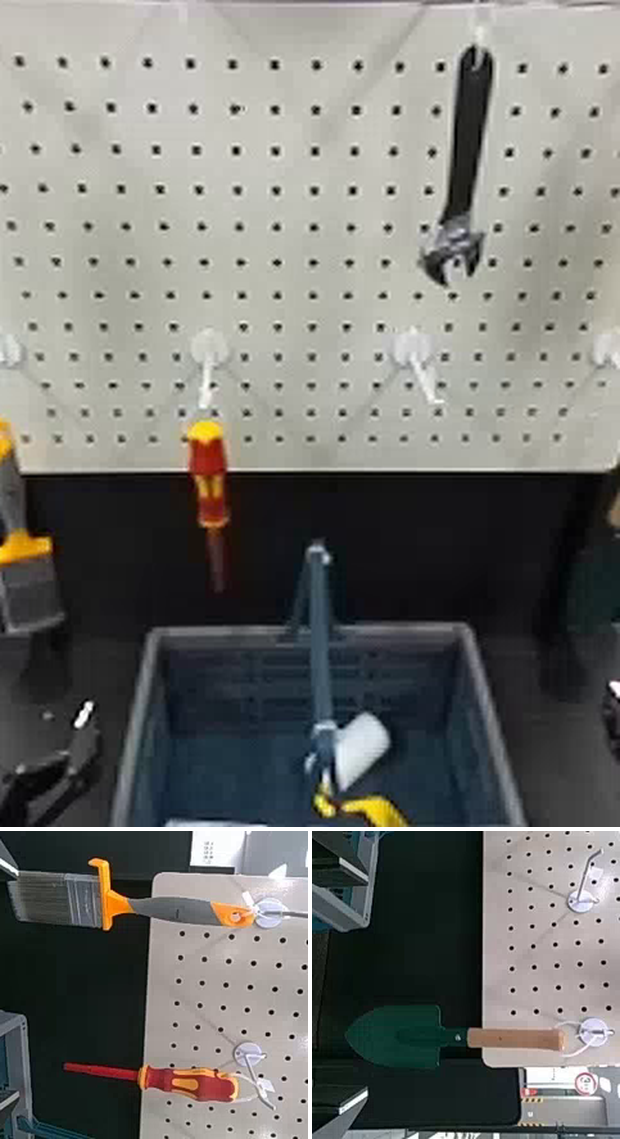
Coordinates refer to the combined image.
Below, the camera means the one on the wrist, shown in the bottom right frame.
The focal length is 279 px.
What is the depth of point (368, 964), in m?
0.421
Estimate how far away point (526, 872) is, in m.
0.396
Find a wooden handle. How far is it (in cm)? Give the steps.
Position in the image: (515, 1039)
Opposite edges: (467, 1038), (563, 1040)
Size in pixels = sqrt((563 - 467)**2 + (1040 - 1038)**2) = 96 px
Actual size ~ 8.8 cm
Distance from the camera = focal length * actual size / size in pixels = 279 * 8.8 / 96 = 25.6 cm
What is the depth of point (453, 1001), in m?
0.388
